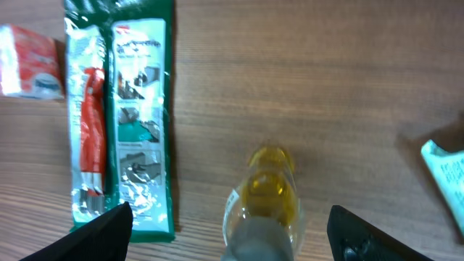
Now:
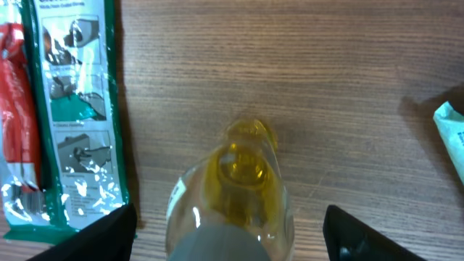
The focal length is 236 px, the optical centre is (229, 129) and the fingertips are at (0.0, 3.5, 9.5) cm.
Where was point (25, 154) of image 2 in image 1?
[95, 166]
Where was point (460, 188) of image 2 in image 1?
[448, 212]
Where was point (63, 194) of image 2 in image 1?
[120, 199]
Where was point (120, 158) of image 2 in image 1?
[167, 172]
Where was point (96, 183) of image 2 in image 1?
[147, 192]
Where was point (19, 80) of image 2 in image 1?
[97, 110]
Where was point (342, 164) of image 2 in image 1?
[348, 187]
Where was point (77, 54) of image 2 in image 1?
[142, 92]
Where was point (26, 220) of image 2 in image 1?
[88, 218]
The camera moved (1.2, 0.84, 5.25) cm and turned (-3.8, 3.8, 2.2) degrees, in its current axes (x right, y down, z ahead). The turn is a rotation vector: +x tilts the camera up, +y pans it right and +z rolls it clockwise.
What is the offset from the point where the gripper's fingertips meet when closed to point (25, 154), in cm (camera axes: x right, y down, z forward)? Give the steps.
Match in image 1: (95, 166)
Lens distortion: small
With the camera's turn undone = (95, 166) rotated by (3.8, -3.8, -2.2) degrees = (76, 157)
Shift in x = 76 - 25 = 51 px
Pixels from centre = 76 - 229 = -153 px
Depth = (focal length × move right - pixels from centre × move ahead) / shift = (236 × 1.2 - (-153) × 5.25) / 51 = (283.2 - (-803.25)) / 51 = 1086.45 / 51 = 21.3 cm
Right of the camera ≈ -18.7 cm
Down from the camera ≈ 2.3 cm
From the fingertips = (right, down, depth) - fingertips = (-18.7, 2.3, 21.3) - (0.0, 3.5, 9.5) = (-18.7, -1.2, 11.8) cm
Between the fingers? no
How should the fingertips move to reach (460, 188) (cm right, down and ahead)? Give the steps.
Match in image 1: (448, 212)
Lens distortion: small
With the camera's turn undone = (448, 212) rotated by (3.8, -3.8, -2.2) degrees = (419, 183)
Shift in x = 419 - 460 = -41 px
Pixels from centre = 419 - 229 = 190 px
Depth = (focal length × move right - pixels from centre × move ahead) / shift = (236 × 1.2 - 190 × 5.25) / (-41) = (283.2 - 997.5) / (-41) = -714.3 / (-41) = 17.4 cm
Right of the camera ≈ 17.2 cm
Down from the camera ≈ 4.4 cm
From the fingertips = (right, down, depth) - fingertips = (17.2, 4.4, 17.4) - (0.0, 3.5, 9.5) = (17.2, 0.9, 7.9) cm
Between the fingers? no
